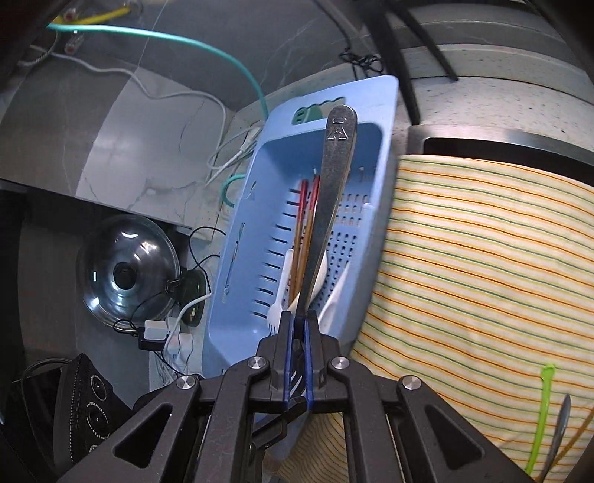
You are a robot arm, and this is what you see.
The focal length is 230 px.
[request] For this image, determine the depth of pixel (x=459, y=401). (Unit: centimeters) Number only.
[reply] 11.6
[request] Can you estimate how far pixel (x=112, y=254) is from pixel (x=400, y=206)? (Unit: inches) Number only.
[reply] 24.4
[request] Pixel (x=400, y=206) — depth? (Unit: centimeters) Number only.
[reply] 17.8
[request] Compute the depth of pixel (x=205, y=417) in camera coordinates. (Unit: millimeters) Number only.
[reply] 64
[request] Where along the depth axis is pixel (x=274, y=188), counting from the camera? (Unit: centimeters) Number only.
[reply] 29.0
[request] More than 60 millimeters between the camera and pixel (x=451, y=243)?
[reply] Yep
